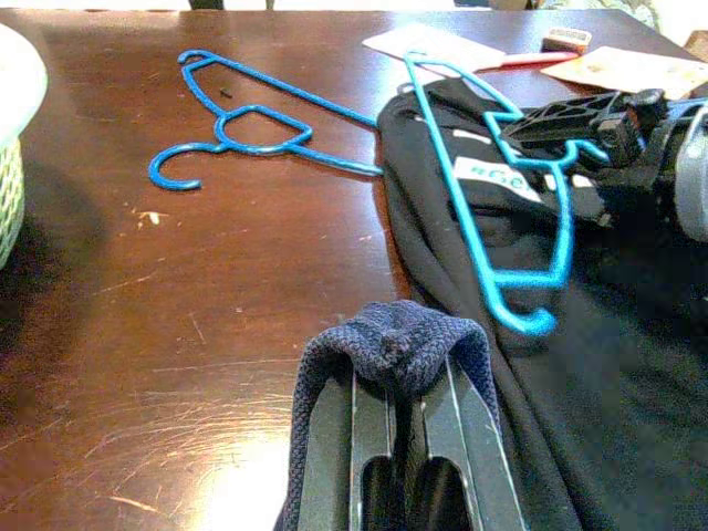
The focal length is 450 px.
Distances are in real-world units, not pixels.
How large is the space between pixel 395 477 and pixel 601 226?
245 mm

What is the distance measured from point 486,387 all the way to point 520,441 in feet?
0.381

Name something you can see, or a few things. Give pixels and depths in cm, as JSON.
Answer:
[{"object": "dark blue knit cloth", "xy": [393, 333], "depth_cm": 8.4}]

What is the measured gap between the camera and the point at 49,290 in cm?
25.3

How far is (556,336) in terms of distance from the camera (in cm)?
22.5

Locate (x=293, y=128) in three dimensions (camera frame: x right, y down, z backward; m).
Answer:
(-0.053, -0.117, -0.387)

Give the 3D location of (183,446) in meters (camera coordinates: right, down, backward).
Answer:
(-0.075, 0.079, -0.195)

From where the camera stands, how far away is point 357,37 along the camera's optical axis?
547mm

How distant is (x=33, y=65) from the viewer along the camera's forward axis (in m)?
0.235

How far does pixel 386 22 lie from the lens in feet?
1.926

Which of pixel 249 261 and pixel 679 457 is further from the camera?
pixel 249 261

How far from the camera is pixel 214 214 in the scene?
30.6 centimetres

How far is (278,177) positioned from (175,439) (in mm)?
200

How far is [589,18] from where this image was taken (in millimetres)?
625

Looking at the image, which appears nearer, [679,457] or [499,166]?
[679,457]

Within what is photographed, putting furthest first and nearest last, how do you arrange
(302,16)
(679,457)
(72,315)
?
(302,16) → (72,315) → (679,457)

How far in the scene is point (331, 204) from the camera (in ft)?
1.041

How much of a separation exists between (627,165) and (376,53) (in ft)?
1.170
